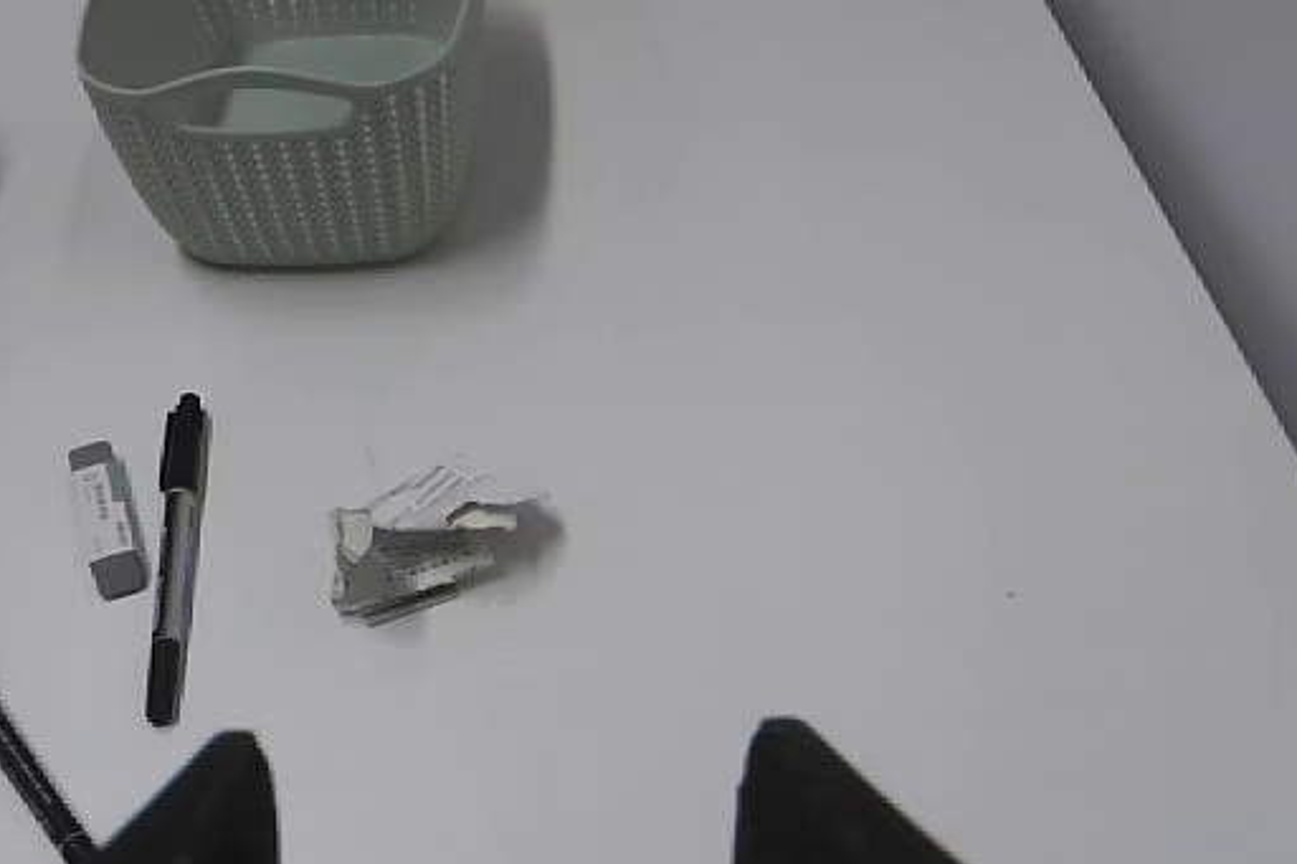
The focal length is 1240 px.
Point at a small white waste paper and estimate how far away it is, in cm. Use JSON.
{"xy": [406, 551], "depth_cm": 40.7}
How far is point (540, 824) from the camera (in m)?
0.359
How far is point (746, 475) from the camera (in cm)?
43.5
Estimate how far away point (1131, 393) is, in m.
0.449
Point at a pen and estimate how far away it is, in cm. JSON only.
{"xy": [188, 419], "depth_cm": 45.7}
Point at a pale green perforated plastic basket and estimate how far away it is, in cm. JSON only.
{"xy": [290, 133], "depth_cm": 45.1}
